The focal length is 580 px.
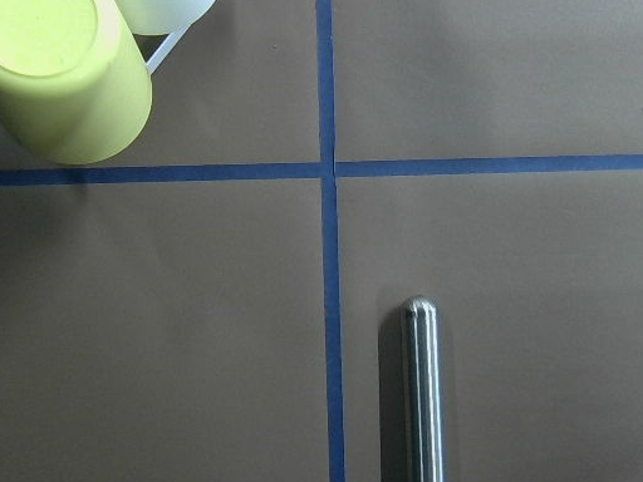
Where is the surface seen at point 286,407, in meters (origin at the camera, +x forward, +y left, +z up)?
(0.366, 0.022, -0.105)

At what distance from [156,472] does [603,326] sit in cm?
29.8

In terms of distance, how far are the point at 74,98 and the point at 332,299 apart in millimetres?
200

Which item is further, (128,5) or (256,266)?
(256,266)

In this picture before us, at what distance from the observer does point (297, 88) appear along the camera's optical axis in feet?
1.206

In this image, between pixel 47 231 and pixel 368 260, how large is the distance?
0.657 ft

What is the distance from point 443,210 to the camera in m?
0.372

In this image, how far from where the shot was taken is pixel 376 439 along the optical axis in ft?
1.208

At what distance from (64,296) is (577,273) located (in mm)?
323

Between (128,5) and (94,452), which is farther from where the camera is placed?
(94,452)

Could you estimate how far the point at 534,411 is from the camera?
1.225 feet

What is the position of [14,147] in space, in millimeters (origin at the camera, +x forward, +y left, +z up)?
(359, 189, 58)

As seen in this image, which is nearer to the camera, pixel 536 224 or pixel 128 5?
pixel 128 5

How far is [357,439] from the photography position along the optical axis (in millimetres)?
367

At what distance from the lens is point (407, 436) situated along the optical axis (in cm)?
36.3

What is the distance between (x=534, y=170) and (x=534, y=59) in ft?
0.231

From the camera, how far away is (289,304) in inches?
14.43

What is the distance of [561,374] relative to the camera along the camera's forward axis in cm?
37.4

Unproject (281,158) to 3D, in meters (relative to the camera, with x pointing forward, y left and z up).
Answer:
(0.367, 0.025, 0.052)

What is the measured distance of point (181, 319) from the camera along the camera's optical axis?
0.363 metres

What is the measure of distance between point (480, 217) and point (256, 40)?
180 millimetres
